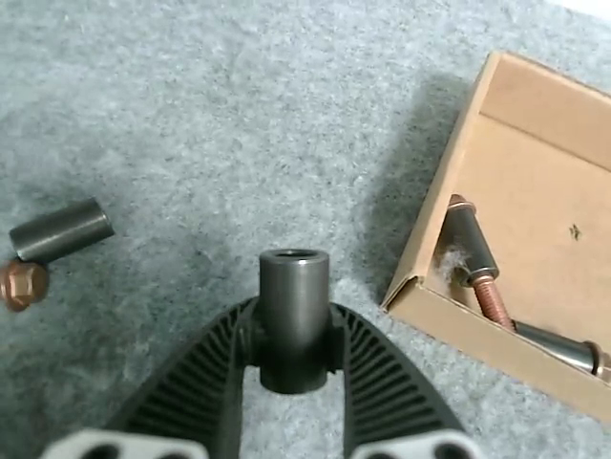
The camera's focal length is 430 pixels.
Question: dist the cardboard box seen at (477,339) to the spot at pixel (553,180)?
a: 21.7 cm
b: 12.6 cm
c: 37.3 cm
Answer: b: 12.6 cm

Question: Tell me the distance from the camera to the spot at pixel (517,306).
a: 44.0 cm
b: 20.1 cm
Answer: b: 20.1 cm

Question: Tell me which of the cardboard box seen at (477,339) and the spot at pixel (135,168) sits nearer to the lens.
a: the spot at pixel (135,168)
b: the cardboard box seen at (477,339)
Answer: b: the cardboard box seen at (477,339)

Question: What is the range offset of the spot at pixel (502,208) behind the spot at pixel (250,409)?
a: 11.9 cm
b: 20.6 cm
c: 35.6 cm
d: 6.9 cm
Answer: d: 6.9 cm

